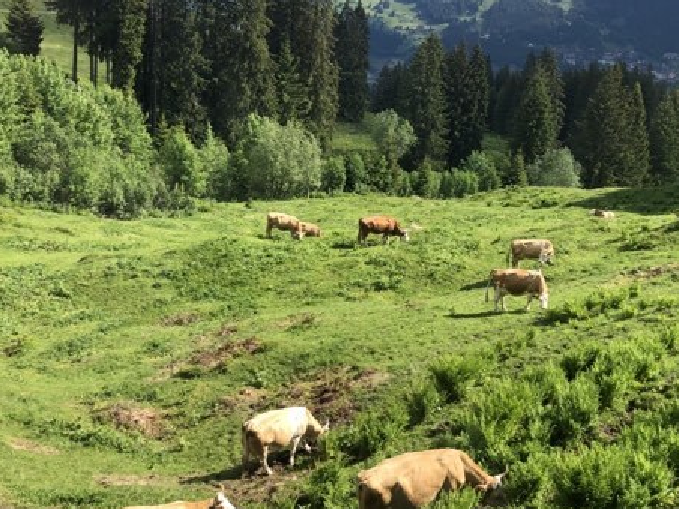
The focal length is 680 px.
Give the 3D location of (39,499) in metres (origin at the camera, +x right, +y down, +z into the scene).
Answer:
(-6.29, 5.11, 14.70)

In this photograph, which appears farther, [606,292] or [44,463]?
[606,292]

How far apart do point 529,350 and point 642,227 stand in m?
19.7

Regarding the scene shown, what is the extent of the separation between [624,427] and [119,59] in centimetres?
7416

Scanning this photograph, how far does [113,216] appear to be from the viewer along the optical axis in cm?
5369

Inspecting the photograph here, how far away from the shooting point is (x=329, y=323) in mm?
23789

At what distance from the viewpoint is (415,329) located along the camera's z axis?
70.0ft

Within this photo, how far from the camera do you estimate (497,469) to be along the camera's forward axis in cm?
1257

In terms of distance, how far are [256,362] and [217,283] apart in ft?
37.2

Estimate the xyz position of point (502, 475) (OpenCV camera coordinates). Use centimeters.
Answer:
(281, 378, 1200)

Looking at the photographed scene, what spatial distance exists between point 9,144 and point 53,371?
126 feet

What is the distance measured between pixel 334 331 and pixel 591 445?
11308 mm

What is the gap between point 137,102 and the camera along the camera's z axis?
7244 centimetres

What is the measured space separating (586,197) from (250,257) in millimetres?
29380

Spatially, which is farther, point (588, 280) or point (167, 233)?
point (167, 233)

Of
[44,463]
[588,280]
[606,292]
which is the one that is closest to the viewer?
[44,463]

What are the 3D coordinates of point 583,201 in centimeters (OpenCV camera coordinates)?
(1794, -391, 4967)

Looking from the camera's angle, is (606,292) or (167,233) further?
(167,233)

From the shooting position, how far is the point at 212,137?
7105cm

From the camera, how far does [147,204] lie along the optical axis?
5426 centimetres

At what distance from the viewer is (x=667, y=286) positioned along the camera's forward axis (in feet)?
72.5

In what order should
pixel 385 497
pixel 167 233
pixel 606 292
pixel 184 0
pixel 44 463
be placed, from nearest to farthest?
pixel 385 497 → pixel 44 463 → pixel 606 292 → pixel 167 233 → pixel 184 0

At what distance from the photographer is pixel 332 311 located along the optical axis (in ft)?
84.6
